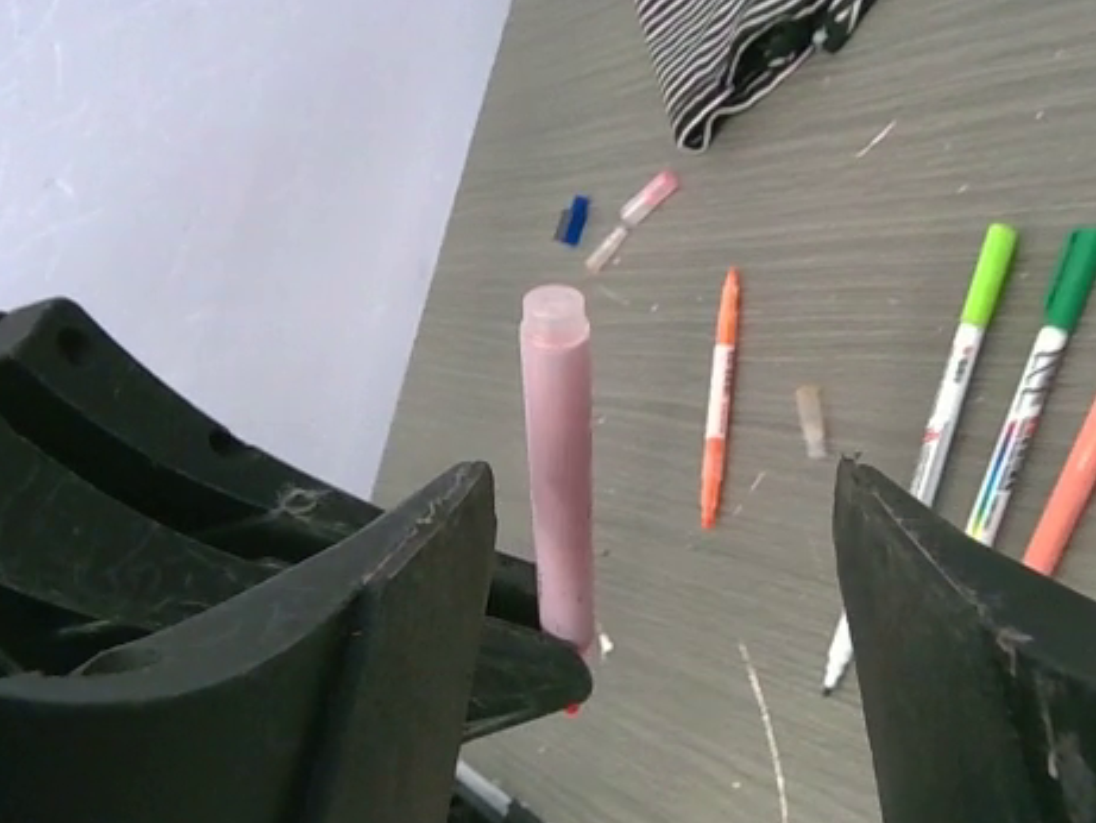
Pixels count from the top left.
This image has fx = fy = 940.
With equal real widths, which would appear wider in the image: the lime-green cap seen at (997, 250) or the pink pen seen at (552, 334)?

the pink pen

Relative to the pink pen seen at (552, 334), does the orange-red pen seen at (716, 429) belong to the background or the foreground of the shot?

the background

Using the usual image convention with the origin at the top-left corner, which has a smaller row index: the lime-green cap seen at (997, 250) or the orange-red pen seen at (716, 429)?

the lime-green cap

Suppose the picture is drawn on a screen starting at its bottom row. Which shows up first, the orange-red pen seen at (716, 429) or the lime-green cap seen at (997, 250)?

the orange-red pen

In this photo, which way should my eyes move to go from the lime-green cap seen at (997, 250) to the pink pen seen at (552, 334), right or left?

left

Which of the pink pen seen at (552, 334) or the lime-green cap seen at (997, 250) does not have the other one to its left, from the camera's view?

the pink pen

